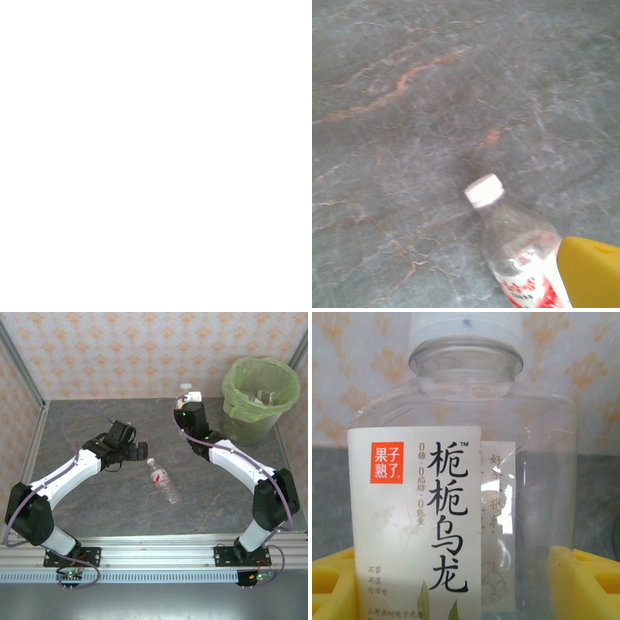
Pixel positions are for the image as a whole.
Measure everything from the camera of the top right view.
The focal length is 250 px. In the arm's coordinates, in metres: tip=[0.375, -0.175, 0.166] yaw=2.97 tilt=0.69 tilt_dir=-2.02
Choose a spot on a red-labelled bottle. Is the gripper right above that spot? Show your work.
Red-labelled bottle: at (518, 257)
Spot straight below the gripper: (399, 224)
Error right in the picture ≈ 0.089 m
Error up in the picture ≈ -0.024 m
Picture right, in the arm's axes = (cos(yaw), sin(yaw)) = (cos(2.97), sin(2.97)) = (-0.985, 0.171)
Picture up, in the arm's axes = (-sin(yaw), cos(yaw)) = (-0.171, -0.985)
Move = error right × picture right + error up × picture up = 0.089 × (-0.985, 0.171) + (-0.024) × (-0.171, -0.985) = (-0.084, 0.039) m
Goal = tip + move = (0.375, -0.175) + (-0.084, 0.039) = (0.291, -0.136) m
Length of the move = √((-0.084)² + 0.039²) = 0.093 m
Lined up (within 0.02 m)? 0.093 ≥ 0.02, so no
